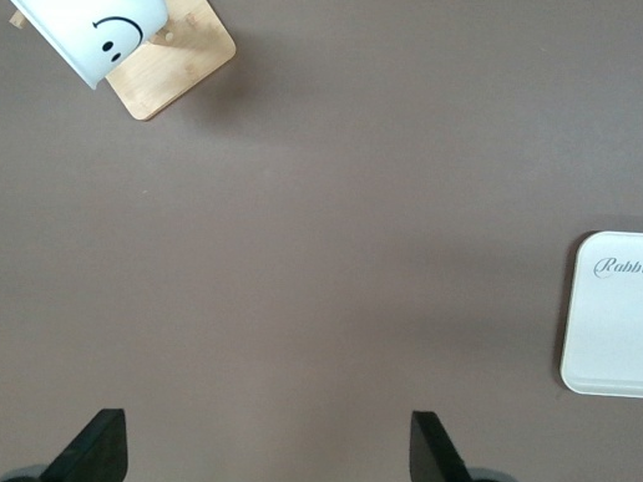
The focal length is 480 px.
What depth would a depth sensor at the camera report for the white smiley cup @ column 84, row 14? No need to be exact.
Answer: 33 cm, roughly.
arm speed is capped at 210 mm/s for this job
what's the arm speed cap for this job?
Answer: 210 mm/s
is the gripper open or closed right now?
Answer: it's open, with a wide gap between the fingers.
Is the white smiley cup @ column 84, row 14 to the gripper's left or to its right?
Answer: Left, judging by the image.
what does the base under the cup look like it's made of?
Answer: light wood, maybe bamboo
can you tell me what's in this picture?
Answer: a robot's view of a plain brownish-grey surface with a white smiley-face cup on a holder at the top left, a white rounded item at the right edge and two dark gripper fingers at the bottom.
